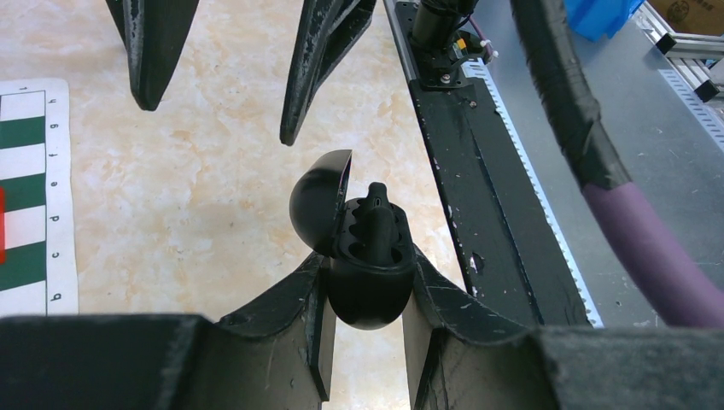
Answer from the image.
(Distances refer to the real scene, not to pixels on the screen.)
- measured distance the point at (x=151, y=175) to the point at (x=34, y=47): 0.23 m
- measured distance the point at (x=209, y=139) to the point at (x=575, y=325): 0.42 m
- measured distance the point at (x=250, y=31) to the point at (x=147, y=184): 0.27 m
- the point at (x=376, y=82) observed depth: 0.50 m
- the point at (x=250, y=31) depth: 0.50 m
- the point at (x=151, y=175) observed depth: 0.36 m
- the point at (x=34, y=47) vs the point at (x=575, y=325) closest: the point at (x=575, y=325)
